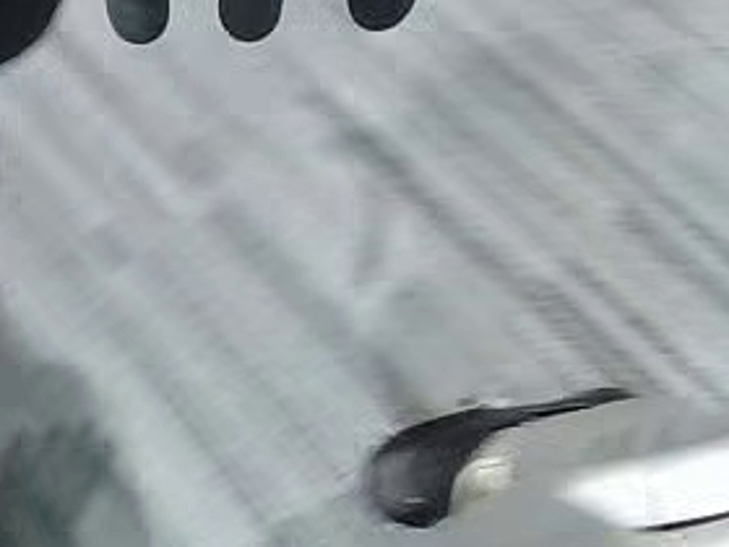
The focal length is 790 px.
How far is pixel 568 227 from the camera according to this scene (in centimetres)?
62.8

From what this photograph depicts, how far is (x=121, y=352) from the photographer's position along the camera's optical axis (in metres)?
0.600

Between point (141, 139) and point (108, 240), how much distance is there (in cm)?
9.3

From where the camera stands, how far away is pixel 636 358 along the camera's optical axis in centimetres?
60.8

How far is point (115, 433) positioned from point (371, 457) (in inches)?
7.39

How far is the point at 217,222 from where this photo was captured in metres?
0.627

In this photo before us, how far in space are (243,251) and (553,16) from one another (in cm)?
31.2

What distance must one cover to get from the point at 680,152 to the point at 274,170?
295mm

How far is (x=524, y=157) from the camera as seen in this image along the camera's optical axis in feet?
2.107

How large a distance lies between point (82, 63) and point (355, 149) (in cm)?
25.4

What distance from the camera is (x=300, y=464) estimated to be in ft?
1.930

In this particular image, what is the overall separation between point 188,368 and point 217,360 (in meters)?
0.023

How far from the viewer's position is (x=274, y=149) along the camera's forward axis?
64.3 cm

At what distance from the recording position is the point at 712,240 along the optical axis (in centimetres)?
62.5

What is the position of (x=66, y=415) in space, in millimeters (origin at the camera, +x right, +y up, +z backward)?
(-227, -112, -589)

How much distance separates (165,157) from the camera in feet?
2.096

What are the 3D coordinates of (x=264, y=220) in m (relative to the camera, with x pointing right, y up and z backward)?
(-0.079, 0.042, -0.629)

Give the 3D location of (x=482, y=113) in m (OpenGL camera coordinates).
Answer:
(0.090, 0.127, -0.650)
